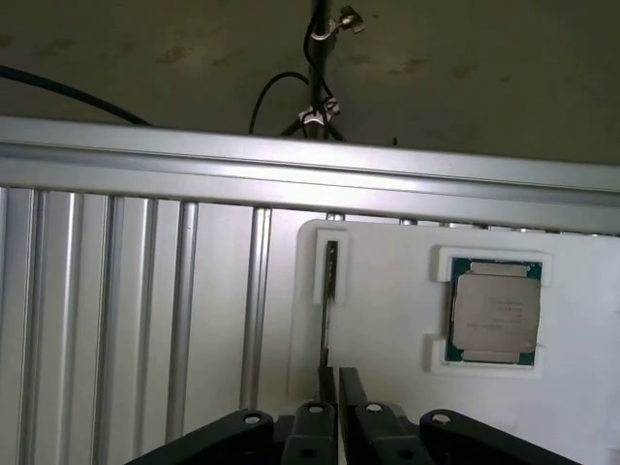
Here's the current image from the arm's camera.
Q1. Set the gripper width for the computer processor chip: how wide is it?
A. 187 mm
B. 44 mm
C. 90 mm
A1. B.

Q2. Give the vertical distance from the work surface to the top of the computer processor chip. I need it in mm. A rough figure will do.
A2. 21 mm

